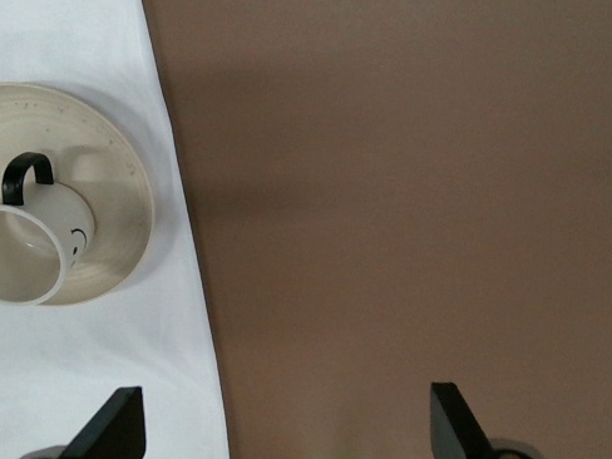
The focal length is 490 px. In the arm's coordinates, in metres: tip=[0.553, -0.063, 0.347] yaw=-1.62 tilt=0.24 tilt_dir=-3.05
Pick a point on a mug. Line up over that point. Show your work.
Mug: at (16, 246)
Spot straight below the gripper: (293, 155)
Error right in the picture: about -0.283 m
Error up in the picture: about -0.085 m
Picture right, in the arm's axes = (cos(yaw), sin(yaw)) = (cos(-1.62), sin(-1.62)) = (-0.049, -0.999)
Picture up, in the arm's axes = (-sin(yaw), cos(yaw)) = (0.999, -0.049)
Move = error right * picture right + error up * picture up = -0.283 * (-0.049, -0.999) + (-0.085) * (0.999, -0.049) = (-0.071, 0.287) m
Target = tip + move = (0.553, -0.063) + (-0.071, 0.287) = (0.482, 0.224) m
Length of the move = sqrt((-0.071)^2 + 0.287^2) = 0.296 m
Lined up to begin with (within 0.02 m)? 0.296 >= 0.02, so no
